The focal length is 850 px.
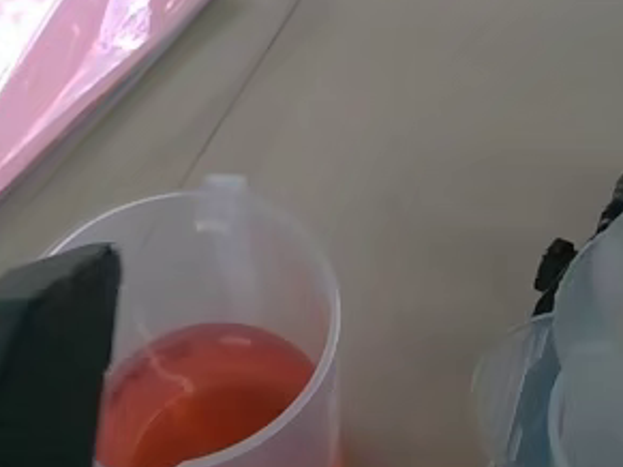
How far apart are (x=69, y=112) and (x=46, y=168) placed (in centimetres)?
3.0

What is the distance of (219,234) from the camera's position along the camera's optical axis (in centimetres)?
27.1

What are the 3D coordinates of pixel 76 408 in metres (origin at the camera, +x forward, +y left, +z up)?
(0.083, 0.023, -0.017)

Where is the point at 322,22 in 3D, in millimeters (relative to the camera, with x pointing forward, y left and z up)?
(465, -6, 116)

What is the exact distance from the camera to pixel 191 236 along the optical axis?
27.0cm

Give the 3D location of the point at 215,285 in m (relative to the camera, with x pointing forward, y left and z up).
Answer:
(0.281, 0.032, -0.017)

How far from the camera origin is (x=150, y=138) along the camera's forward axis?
0.41 meters

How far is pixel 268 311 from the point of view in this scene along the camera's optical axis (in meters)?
0.28

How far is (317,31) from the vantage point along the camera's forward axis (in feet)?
1.51

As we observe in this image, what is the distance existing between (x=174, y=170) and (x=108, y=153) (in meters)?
0.04

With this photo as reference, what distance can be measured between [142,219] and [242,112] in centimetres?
17.4

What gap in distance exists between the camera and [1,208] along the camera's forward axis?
1.256 feet

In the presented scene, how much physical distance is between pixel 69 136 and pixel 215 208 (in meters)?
0.17

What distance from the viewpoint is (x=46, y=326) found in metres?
0.08

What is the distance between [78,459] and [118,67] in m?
0.37

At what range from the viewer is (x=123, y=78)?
42.5 centimetres

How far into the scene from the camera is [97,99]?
0.41m
